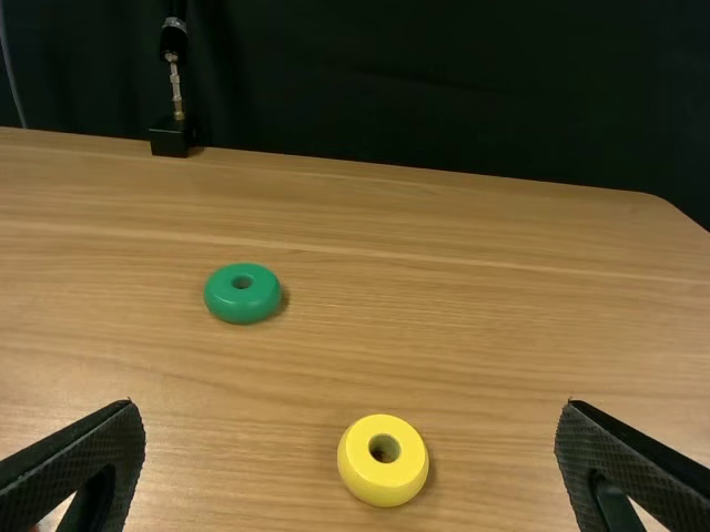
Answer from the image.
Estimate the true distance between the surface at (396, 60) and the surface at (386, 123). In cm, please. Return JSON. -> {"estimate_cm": 9.3}
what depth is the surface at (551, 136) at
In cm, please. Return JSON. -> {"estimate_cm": 67.2}
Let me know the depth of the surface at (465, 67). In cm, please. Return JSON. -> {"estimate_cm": 63.0}
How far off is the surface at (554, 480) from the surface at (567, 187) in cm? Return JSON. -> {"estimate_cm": 47.0}
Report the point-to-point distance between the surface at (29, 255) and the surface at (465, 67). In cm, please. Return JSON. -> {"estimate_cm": 59.2}
